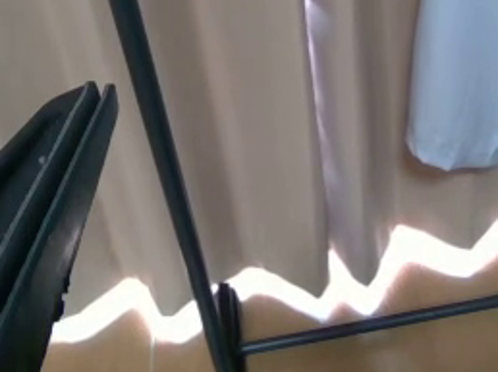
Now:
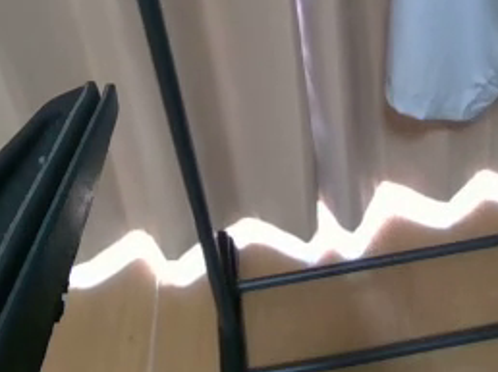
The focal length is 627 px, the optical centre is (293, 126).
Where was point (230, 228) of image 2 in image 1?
[232, 279]
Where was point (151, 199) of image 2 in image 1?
[144, 245]
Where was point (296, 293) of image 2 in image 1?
[305, 355]
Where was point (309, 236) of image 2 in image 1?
[320, 290]
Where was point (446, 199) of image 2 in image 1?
[469, 246]
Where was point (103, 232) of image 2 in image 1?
[93, 277]
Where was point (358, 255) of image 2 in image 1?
[372, 310]
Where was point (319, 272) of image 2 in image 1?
[331, 333]
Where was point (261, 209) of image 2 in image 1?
[266, 258]
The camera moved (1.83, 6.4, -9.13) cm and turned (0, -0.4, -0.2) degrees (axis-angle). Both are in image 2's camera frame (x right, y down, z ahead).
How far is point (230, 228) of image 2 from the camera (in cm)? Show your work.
Match in image 1: (232, 279)
Lens distortion: small
Corrected for the turn = (232, 279) rotated by (0, 0.4, 0.2) degrees = (236, 279)
Disparity in y = 279 − 228 = 51 px
Pixels from centre = 279 − 126 = 153 px
Depth = (focal length × move down − pixels from centre × move ahead) / disparity = (627 × 6.4 − 153 × (-9.13)) / 51 = (4012.8 − (-1396.89)) / 51 = 5409.69 / 51 = 106.1 cm
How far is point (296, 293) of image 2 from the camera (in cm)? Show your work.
Match in image 1: (305, 355)
Lens distortion: small
Corrected for the turn = (305, 355) rotated by (0, 0.4, 0.2) degrees = (309, 355)
Disparity in y = 355 − 293 = 62 px
Pixels from centre = 355 − 126 = 229 px
Depth = (focal length × move down − pixels from centre × move ahead) / disparity = (627 × 6.4 − 229 × (-9.13)) / 62 = (4012.8 − (-2090.77)) / 62 = 6103.57 / 62 = 98.4 cm
